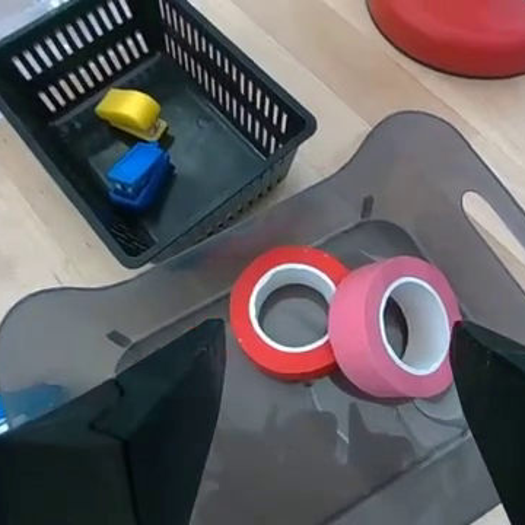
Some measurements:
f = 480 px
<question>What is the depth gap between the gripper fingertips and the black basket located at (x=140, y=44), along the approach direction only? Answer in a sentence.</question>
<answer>Projected onto the approach axis, the distance from the fingertips to the black basket located at (x=140, y=44) comes to 23.1 cm.</answer>
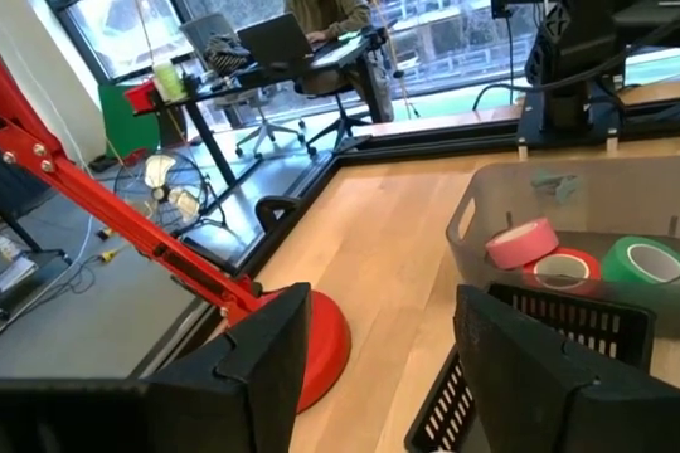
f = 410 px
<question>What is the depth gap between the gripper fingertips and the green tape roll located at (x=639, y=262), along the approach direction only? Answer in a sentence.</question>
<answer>Projected onto the approach axis, the distance from the fingertips to the green tape roll located at (x=639, y=262) comes to 19.9 cm.</answer>
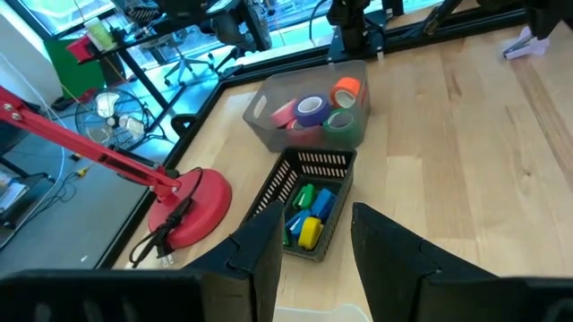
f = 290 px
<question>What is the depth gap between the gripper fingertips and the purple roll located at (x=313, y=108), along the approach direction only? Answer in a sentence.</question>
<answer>Projected onto the approach axis, the distance from the fingertips to the purple roll located at (x=313, y=108) comes to 39.4 cm.</answer>
